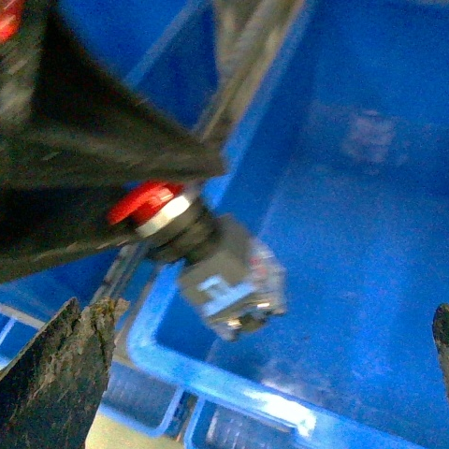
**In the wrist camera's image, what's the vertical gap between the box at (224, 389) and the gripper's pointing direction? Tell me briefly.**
Nudge it 0.114 metres down.

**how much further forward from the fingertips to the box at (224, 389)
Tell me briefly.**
0.060 metres in the pointing direction.

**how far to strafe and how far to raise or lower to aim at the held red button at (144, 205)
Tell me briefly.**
Approximately 0.043 metres left and 0.010 metres up.

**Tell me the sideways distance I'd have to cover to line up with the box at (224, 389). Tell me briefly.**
About 0.018 metres left, I think.

